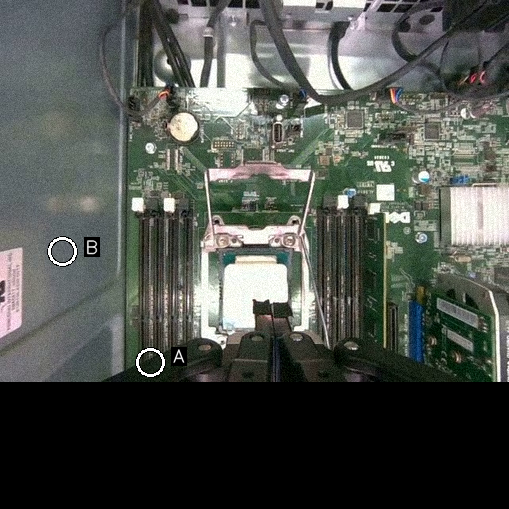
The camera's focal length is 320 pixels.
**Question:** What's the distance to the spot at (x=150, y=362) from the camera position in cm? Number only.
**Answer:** 9.4

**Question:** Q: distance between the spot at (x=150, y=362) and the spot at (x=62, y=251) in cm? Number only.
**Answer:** 8.4

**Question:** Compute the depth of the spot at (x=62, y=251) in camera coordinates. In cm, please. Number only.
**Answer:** 14.8

